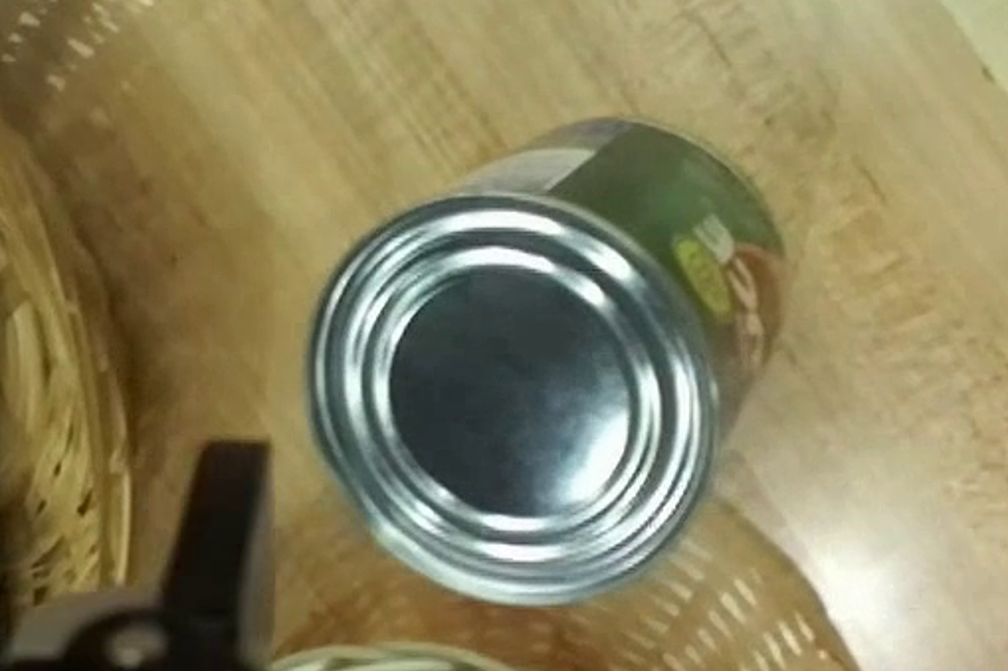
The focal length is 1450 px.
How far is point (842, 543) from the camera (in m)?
0.285
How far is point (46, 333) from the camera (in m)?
0.341
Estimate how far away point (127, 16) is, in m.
0.316
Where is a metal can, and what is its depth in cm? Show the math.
Pixel: (547, 321)
Edges: (345, 259), (723, 434)
Span in the image = sqrt((723 - 345)^2 + (434 - 259)^2) = 417 px
Real span: about 6.3 cm
Depth = focal length * real span / span in the image = 1450 * 6.3 / 417 = 21.9 cm
